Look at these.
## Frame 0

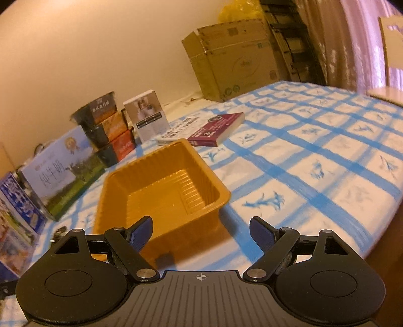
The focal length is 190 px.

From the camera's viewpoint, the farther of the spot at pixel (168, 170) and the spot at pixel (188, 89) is the spot at pixel (188, 89).
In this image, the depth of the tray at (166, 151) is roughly 0.42 metres.
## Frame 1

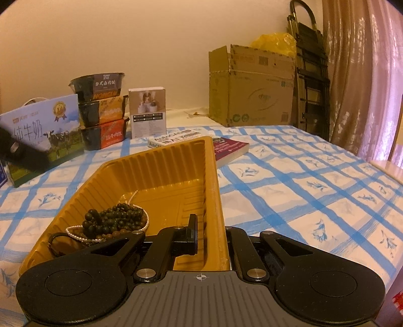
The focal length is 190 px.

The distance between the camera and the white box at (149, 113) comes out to 0.62 metres.
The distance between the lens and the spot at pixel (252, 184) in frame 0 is 0.32 metres.
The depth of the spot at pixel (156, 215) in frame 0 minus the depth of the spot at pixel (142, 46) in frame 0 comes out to -0.69 metres.
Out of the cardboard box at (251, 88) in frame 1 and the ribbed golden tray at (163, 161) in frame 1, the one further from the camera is the cardboard box.
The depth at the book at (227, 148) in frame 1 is 0.51 metres.
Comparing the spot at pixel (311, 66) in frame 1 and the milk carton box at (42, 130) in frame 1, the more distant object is the spot at pixel (311, 66) in frame 1.
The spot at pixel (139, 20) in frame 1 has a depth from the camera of 0.87 metres.
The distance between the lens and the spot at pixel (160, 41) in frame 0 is 1.04 metres.
